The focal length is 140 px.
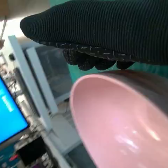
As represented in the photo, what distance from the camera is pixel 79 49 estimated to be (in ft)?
0.248

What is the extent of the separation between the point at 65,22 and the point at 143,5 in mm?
37

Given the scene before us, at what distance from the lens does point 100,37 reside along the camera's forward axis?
0.215 ft

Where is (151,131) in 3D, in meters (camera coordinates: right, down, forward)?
(0.077, 0.054, 0.159)

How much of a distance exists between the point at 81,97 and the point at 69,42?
0.274 ft

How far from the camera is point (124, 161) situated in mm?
173

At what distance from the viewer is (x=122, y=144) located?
180 mm

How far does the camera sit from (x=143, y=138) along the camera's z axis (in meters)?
0.166

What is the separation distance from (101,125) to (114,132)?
0.020 meters

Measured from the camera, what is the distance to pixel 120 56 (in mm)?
66

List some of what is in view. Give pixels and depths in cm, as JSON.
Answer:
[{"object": "bowl", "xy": [122, 119], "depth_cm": 17.6}]

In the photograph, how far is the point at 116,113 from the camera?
174 millimetres

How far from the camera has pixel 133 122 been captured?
0.171m

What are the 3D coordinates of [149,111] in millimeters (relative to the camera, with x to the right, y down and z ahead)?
(74, 31, 156)

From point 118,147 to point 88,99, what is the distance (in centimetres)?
7.9

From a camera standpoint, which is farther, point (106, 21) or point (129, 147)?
point (129, 147)

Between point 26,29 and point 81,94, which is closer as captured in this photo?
point 26,29

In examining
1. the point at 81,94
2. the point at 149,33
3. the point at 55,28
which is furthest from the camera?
the point at 81,94
